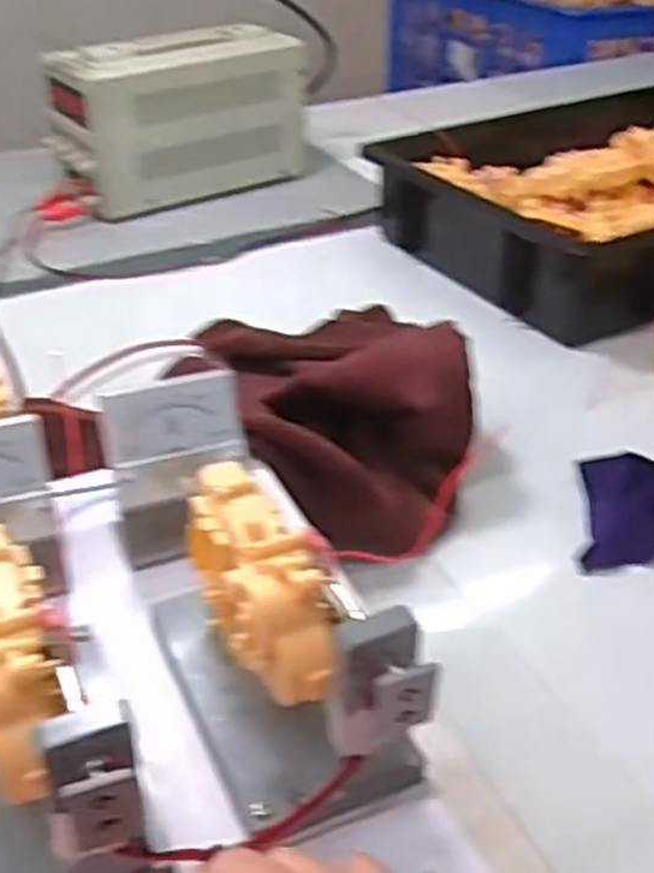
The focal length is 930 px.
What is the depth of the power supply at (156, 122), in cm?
100.8
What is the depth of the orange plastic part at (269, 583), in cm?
33.7
